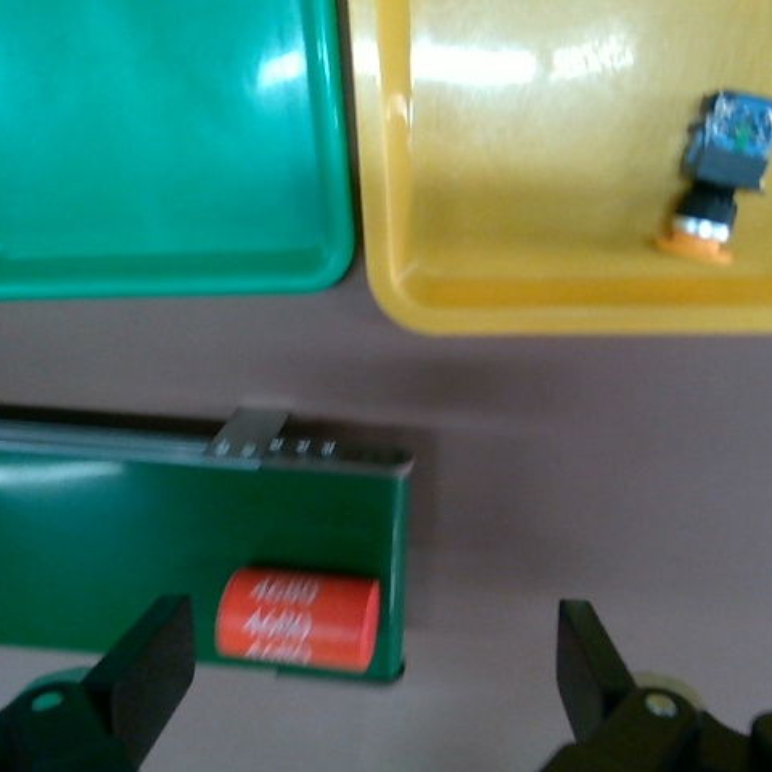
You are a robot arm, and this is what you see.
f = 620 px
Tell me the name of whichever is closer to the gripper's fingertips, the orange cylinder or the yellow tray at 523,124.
the orange cylinder
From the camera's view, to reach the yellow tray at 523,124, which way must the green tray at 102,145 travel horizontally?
right
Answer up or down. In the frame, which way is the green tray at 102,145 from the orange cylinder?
up
